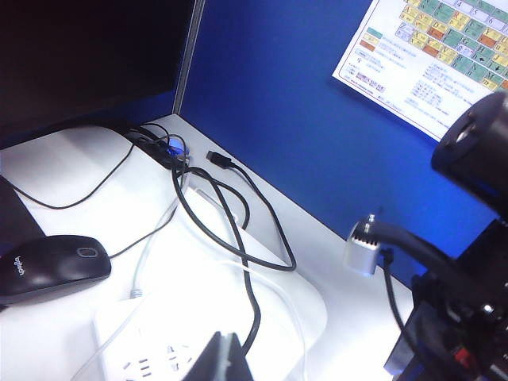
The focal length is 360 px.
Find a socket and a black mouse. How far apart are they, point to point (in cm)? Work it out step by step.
Socket: at (152, 352), depth ~ 33.2 cm
Black mouse: at (55, 266), depth ~ 34.5 cm
Difference across the image ~ 12.2 cm
Depth difference = 34.5 - 33.2 = 1.3 cm
Total distance = sqrt(difference across the image**2 + depth difference**2) = sqrt(12.2**2 + 1.3**2) = 12.3 cm
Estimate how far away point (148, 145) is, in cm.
60.0
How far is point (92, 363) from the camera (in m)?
0.332
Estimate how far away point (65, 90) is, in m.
0.325
